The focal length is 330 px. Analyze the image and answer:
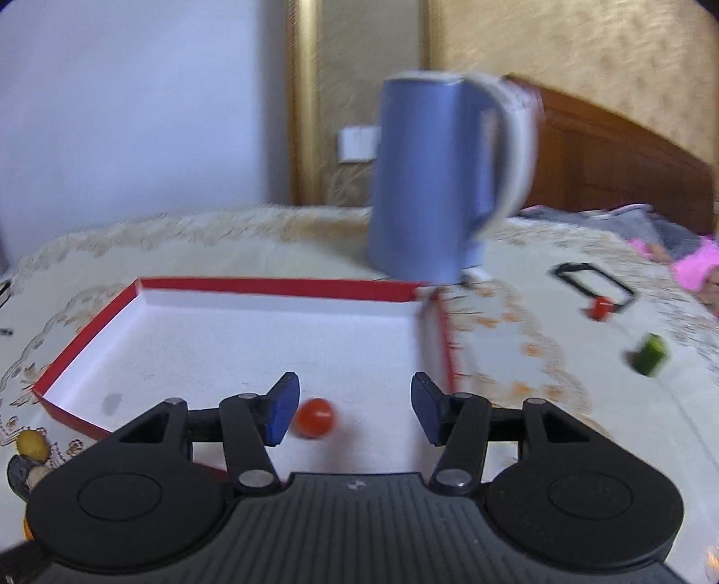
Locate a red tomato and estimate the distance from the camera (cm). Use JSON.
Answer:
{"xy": [601, 308], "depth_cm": 29.6}

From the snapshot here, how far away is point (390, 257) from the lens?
0.373 m

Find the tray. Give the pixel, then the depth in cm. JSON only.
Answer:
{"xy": [279, 285], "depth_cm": 30.7}

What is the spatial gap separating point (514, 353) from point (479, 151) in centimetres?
19.8

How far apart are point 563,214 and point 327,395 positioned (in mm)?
937

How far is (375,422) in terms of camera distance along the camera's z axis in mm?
211

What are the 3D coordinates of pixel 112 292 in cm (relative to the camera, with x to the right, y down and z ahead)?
(-31.9, -0.9, 35.9)

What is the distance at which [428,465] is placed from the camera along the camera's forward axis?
7.12 inches

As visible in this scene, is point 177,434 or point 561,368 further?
point 561,368

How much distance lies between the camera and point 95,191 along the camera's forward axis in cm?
79.2

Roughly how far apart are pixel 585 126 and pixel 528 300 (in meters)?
0.963

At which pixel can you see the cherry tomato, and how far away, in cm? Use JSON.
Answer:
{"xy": [316, 418], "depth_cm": 19.2}

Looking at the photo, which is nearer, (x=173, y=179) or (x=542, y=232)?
(x=542, y=232)

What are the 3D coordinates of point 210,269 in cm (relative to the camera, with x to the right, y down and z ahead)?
(-18.6, -3.9, 40.4)

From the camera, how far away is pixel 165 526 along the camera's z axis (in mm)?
39

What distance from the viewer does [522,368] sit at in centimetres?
25.0

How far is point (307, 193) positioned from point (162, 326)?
620 millimetres

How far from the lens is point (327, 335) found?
0.286 meters

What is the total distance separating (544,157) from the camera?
82.9 centimetres

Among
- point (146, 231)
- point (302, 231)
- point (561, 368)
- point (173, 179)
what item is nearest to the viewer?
point (561, 368)
